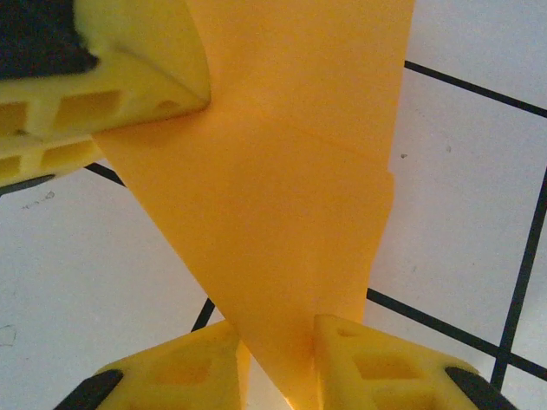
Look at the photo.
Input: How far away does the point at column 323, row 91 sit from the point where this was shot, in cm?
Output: 13.5 cm
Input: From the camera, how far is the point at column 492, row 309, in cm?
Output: 12.1 cm
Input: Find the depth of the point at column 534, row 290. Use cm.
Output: 12.2 cm
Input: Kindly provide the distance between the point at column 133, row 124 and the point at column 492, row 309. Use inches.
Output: 5.1 in
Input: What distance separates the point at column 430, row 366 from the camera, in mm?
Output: 63 mm
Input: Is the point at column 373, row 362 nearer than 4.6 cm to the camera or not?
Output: no
